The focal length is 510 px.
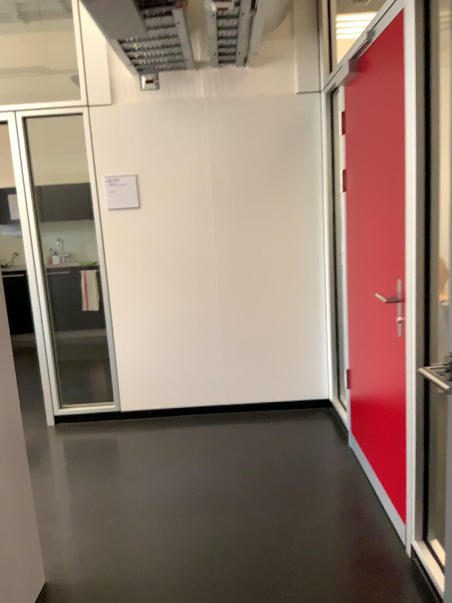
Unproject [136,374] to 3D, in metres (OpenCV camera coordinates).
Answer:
(-0.64, 0.53, 3.58)

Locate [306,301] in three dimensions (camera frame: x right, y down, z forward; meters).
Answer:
(0.55, 0.01, 3.51)

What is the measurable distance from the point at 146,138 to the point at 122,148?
6.5 inches

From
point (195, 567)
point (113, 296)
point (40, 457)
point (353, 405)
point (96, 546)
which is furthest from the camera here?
point (113, 296)

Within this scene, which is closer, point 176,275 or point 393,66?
point 393,66

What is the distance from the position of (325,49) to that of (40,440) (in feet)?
10.2

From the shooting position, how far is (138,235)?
11.2 feet

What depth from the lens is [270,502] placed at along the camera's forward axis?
97.8 inches

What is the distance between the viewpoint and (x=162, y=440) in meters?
3.24

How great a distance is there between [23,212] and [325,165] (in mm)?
2018

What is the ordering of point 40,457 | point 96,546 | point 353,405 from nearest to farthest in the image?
point 96,546 < point 353,405 < point 40,457

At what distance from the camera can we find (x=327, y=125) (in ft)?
10.6

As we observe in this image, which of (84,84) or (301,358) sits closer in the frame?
(84,84)

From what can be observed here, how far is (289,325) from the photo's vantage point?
3.53 metres

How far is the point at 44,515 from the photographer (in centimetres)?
250

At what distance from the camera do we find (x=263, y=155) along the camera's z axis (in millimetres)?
3324

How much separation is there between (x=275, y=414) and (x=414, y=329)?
1.83 metres

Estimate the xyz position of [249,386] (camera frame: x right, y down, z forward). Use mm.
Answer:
(161, 616, 3596)

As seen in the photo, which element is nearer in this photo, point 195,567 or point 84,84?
point 195,567

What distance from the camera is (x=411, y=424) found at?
1939mm

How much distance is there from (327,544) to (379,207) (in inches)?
57.2

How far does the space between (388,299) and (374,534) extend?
1.03m

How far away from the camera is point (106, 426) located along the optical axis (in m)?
3.53
